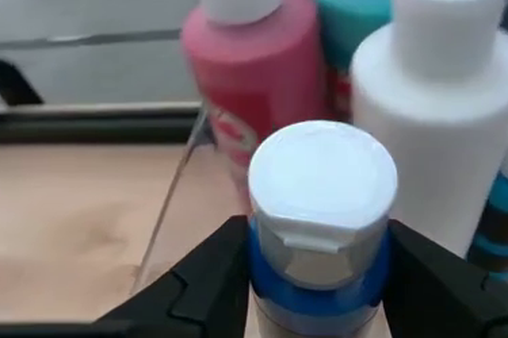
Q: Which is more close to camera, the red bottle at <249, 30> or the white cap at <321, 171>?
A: white cap
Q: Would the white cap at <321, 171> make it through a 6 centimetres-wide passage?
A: yes
